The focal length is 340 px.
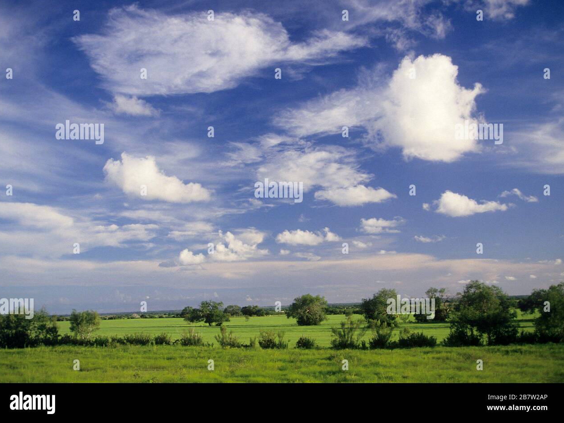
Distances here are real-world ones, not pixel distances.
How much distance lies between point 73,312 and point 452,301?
27.0 meters

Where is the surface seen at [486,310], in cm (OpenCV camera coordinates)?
(1233, 600, 2090)

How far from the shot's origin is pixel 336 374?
15072mm

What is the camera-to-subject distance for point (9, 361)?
717 inches

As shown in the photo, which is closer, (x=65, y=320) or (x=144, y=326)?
(x=65, y=320)

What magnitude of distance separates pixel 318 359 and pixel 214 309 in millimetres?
17347

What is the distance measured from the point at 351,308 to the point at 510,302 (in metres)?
10.8

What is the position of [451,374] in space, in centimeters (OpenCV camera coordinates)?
(728, 701, 1487)

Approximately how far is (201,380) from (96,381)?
15.2ft

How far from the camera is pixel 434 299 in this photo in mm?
28589

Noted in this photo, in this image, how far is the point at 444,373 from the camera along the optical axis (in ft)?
49.3

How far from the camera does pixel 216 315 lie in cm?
3287

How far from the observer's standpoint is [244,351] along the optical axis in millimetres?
19643

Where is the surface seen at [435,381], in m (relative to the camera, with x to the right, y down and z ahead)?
(6.33, 7.06, 14.31)

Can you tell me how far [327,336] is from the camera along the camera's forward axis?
23.2 metres

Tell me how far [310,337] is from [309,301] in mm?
12158

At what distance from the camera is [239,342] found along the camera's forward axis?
2168cm

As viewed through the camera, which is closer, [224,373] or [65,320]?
[224,373]

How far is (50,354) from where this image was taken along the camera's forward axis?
64.9 ft

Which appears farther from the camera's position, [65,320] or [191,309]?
[191,309]

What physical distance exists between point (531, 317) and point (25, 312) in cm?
3188
